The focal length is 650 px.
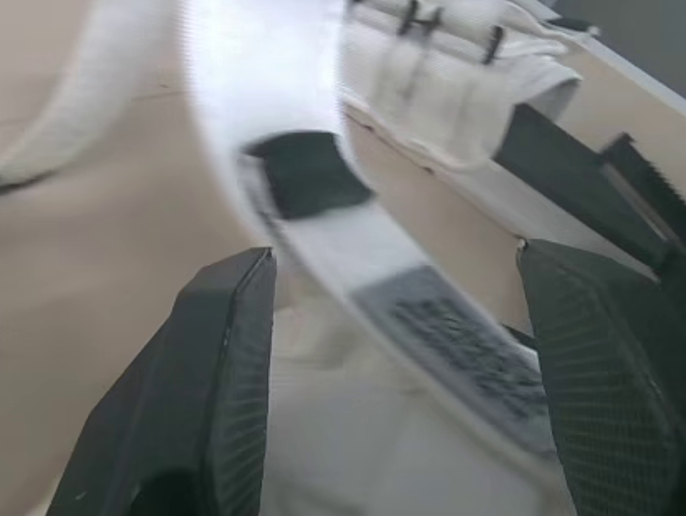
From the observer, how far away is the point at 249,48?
0.130m

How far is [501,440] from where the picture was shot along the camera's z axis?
102mm

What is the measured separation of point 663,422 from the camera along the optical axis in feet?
0.203

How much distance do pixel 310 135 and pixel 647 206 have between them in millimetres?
130

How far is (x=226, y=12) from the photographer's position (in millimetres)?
125

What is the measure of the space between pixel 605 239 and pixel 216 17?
0.198 metres

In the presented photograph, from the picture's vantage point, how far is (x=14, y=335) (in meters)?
0.141

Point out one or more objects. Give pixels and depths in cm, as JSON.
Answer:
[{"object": "raised strap", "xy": [285, 123], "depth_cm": 13.4}]

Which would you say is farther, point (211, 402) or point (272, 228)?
point (272, 228)

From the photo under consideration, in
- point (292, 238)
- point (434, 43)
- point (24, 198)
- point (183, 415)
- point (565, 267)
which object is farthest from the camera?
point (434, 43)

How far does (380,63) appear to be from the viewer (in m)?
0.280

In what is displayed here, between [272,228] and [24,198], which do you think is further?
[24,198]

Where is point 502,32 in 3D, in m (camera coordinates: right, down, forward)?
(0.065, -0.092, 0.260)

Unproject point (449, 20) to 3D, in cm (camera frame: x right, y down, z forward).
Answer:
(4.5, -9.9, 26.7)

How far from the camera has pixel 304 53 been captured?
14.0 cm

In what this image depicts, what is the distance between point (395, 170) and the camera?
0.926 feet

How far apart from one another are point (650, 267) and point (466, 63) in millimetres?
111

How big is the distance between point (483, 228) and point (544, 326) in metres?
0.187
